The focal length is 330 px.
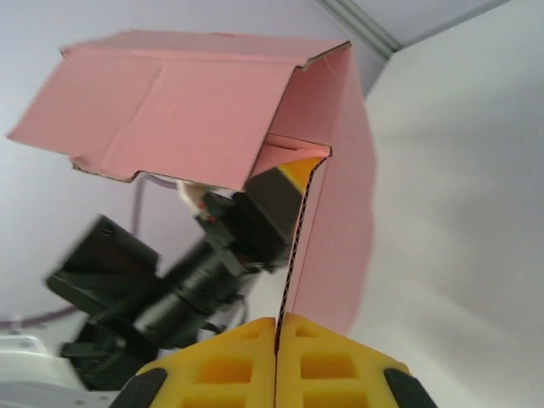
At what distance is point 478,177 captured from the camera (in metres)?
0.337

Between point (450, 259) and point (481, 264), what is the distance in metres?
0.033

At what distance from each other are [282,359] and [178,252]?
2.220ft

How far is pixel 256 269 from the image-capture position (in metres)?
0.276

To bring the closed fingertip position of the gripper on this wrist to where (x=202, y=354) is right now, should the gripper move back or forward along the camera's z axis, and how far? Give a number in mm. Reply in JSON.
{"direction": "back", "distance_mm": 24}

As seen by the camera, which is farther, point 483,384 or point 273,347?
point 483,384

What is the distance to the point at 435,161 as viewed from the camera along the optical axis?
1.338ft

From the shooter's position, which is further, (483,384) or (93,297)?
(93,297)

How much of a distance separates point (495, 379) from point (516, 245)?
0.348 feet

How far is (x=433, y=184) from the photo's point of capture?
0.388 m

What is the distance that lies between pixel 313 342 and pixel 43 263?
71.0 centimetres

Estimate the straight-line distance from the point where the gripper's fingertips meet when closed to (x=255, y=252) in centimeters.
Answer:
17.5

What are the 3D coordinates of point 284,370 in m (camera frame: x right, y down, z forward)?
(0.002, 0.032, 0.064)

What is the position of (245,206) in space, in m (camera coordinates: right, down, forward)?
(-0.023, 0.002, 0.266)

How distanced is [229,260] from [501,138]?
0.986ft

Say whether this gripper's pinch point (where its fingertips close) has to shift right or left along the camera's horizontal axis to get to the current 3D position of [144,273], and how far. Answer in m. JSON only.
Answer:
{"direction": "left", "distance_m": 0.115}

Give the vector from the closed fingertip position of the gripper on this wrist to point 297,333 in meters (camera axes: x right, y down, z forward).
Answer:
(0.005, -0.004, -0.013)

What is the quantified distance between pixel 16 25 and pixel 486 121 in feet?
2.434

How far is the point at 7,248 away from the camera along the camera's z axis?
1.977 feet

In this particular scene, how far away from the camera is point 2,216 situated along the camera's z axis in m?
0.592

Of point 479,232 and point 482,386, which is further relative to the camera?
point 479,232

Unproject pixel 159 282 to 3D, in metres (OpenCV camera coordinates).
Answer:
(-0.103, 0.071, 0.298)

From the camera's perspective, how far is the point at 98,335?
288 mm

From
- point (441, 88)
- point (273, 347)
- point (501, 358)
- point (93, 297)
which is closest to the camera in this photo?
point (273, 347)

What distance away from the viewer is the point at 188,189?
26.6cm

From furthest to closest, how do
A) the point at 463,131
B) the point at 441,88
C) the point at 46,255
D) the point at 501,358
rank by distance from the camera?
1. the point at 46,255
2. the point at 441,88
3. the point at 463,131
4. the point at 501,358

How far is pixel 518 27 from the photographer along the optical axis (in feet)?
1.306
